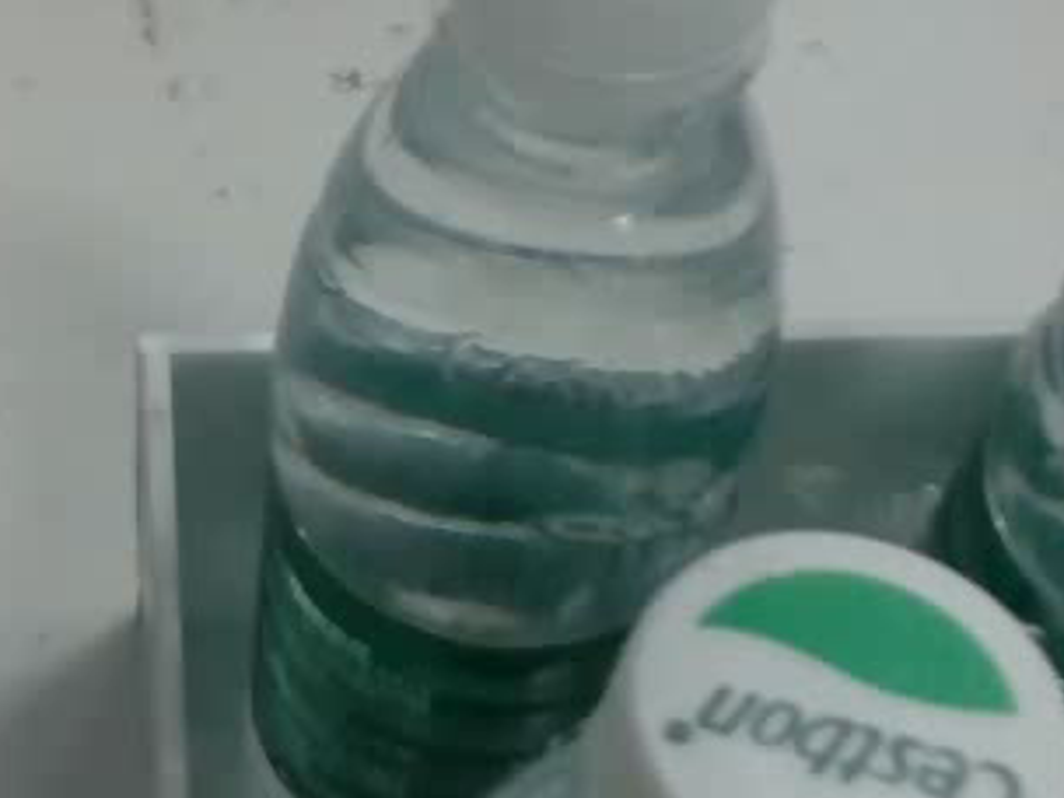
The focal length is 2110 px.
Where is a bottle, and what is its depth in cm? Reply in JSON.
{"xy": [533, 288], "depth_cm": 23.0}
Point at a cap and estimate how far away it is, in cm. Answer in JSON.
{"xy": [831, 736], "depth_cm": 15.6}
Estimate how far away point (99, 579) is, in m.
0.386
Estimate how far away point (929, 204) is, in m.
0.445
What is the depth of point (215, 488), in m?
0.325
